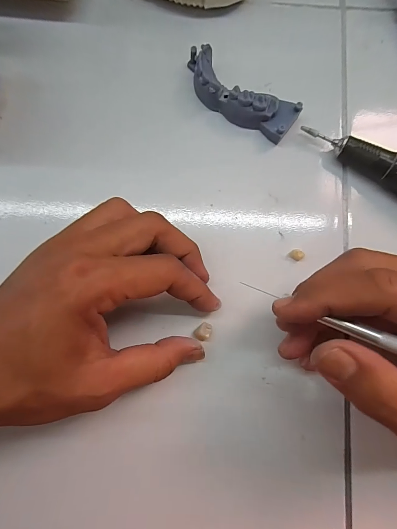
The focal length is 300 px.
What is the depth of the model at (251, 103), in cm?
21.0
